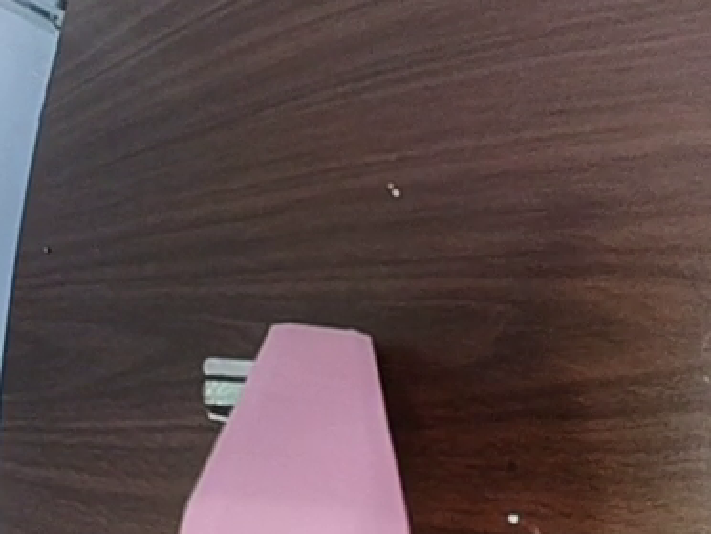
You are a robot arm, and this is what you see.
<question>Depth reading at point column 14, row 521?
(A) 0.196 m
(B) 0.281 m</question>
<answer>(B)</answer>
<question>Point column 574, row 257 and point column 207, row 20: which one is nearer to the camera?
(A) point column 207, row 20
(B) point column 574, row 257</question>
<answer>(B)</answer>
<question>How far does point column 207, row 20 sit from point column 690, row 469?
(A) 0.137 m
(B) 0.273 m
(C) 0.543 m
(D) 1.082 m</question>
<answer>(B)</answer>
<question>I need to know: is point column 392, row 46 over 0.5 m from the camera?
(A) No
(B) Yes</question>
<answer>(A)</answer>
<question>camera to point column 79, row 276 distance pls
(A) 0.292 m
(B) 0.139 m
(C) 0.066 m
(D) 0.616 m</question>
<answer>(A)</answer>
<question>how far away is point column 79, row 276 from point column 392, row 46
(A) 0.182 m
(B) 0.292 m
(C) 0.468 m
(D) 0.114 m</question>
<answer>(A)</answer>
